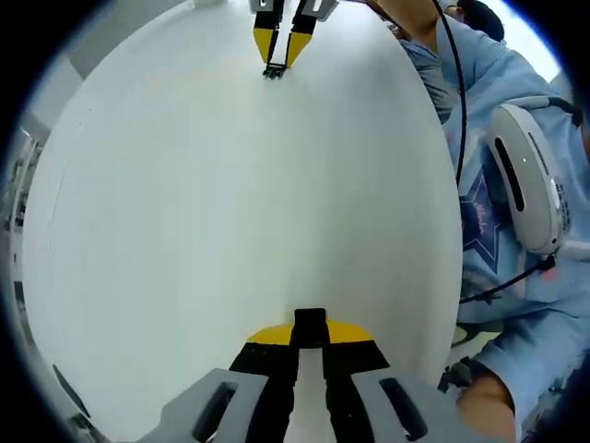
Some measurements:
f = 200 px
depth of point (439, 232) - 15 centimeters
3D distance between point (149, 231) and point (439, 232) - 25 centimeters
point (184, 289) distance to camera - 12 centimeters
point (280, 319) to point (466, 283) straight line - 23 centimeters
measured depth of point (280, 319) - 12 centimeters
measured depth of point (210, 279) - 12 centimeters
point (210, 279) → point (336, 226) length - 10 centimeters
